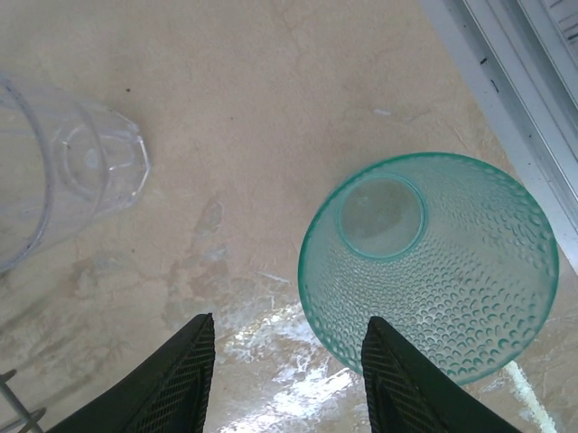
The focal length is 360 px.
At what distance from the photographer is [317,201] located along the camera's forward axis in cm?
20.7

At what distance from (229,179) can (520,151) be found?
17.0 centimetres

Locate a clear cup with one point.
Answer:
(63, 171)

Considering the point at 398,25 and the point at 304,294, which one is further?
the point at 398,25

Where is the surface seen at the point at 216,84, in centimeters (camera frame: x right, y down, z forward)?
(-4.0, -7.4, 20.1)

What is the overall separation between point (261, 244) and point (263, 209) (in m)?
0.021

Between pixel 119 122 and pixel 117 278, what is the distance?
0.100 metres

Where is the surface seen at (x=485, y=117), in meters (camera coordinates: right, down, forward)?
(0.106, -0.052, 0.189)

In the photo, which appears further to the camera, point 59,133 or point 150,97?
point 150,97

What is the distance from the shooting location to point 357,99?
0.637 ft

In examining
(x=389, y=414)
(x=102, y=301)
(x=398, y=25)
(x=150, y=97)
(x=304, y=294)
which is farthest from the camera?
(x=102, y=301)

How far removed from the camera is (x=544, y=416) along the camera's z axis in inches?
8.46

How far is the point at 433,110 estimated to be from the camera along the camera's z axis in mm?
191

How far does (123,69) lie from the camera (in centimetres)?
20.5

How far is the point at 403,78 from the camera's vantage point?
7.46 inches

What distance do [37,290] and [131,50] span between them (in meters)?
0.170

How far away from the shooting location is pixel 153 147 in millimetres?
212

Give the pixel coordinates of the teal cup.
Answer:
(433, 262)

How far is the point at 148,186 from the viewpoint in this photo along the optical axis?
0.710 feet
